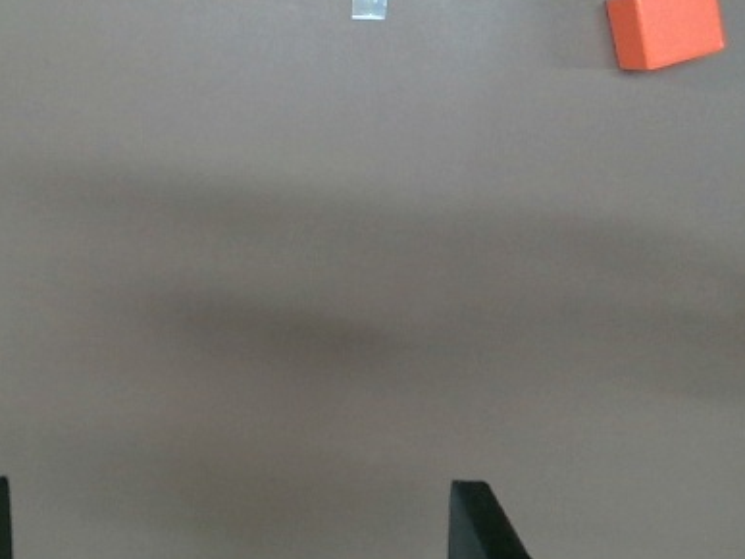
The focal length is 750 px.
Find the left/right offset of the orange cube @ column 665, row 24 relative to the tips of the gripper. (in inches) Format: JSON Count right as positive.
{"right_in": 10.0}

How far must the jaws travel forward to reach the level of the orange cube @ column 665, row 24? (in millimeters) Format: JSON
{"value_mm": 319}

